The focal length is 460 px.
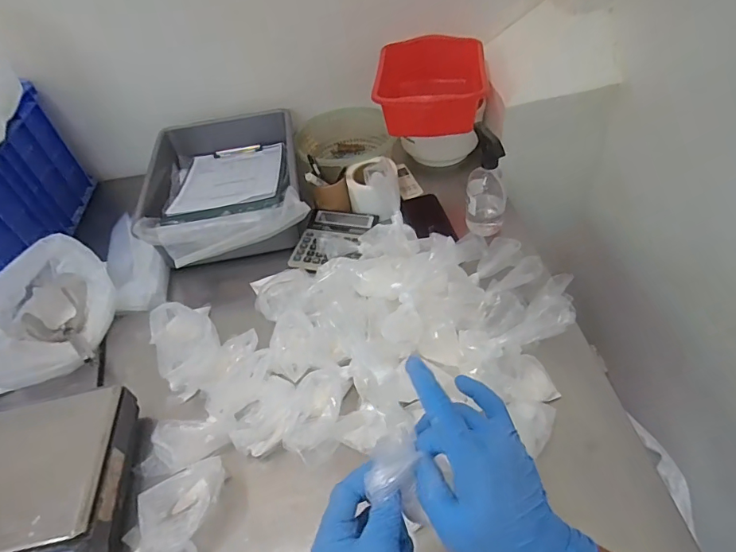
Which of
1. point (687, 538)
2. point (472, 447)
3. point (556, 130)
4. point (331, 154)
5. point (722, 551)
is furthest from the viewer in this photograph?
point (331, 154)

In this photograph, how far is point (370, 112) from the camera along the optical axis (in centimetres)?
113.4

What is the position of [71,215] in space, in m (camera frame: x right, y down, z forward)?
(-0.672, -0.138, 1.060)

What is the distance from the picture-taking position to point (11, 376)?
708mm

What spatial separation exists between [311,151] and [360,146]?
124mm

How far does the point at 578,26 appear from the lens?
0.949m

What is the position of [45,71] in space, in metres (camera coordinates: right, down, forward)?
(-0.717, -0.455, 1.044)

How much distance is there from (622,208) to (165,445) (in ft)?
3.140

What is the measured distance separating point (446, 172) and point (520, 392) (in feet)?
2.028

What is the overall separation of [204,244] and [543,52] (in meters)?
0.845

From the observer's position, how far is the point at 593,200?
102.9 centimetres

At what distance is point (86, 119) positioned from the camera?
3.652ft

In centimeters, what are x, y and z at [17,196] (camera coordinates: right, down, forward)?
(-66.7, -15.2, 89.3)

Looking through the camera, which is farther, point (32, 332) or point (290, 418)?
point (32, 332)

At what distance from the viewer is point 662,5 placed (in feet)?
2.599

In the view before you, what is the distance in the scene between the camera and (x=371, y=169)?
87.8 centimetres

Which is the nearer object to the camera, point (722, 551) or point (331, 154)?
point (722, 551)

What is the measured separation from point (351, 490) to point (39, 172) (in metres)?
0.986

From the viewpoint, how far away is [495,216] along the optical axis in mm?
903

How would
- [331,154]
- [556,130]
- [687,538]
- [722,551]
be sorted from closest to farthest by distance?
[687,538]
[722,551]
[556,130]
[331,154]

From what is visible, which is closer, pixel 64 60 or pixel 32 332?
pixel 32 332

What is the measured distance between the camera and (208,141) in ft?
3.753

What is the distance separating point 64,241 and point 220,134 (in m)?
0.470
